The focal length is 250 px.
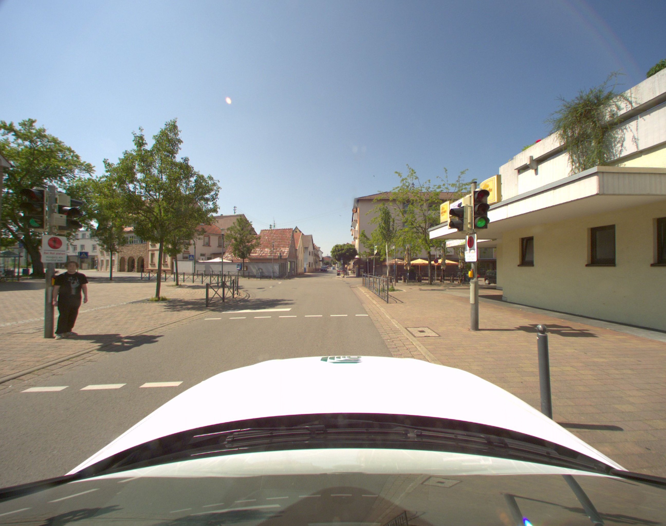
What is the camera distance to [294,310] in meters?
8.55

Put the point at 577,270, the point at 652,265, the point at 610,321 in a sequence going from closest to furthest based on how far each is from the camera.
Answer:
1. the point at 652,265
2. the point at 610,321
3. the point at 577,270

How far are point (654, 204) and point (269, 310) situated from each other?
1019 cm

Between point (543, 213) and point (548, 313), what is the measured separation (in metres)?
2.76

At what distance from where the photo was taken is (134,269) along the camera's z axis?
44773 mm

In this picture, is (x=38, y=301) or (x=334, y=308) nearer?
(x=334, y=308)

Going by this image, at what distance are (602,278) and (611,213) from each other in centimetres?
161

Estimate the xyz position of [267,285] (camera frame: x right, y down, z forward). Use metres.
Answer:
(-6.11, 2.02, 21.60)

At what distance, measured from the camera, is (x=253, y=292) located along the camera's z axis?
54.9 feet

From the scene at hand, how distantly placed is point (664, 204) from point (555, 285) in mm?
3078

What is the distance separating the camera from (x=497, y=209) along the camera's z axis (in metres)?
7.11

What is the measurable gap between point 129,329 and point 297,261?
38.2m

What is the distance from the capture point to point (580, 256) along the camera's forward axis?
6.84 m

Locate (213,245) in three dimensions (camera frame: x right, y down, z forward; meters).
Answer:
(-22.69, -2.93, 45.46)

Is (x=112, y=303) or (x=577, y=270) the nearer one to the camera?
(x=577, y=270)

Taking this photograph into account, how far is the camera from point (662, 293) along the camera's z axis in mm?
5172

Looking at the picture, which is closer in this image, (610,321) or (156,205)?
(610,321)

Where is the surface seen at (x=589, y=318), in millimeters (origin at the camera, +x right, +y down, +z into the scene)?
(6252, 1399, 6179)

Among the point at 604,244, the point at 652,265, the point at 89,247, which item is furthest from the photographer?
the point at 89,247

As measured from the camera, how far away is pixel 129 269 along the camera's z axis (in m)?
46.7

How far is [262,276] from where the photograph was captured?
3320cm

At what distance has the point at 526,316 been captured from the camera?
6.58m

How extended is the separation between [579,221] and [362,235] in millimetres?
27769
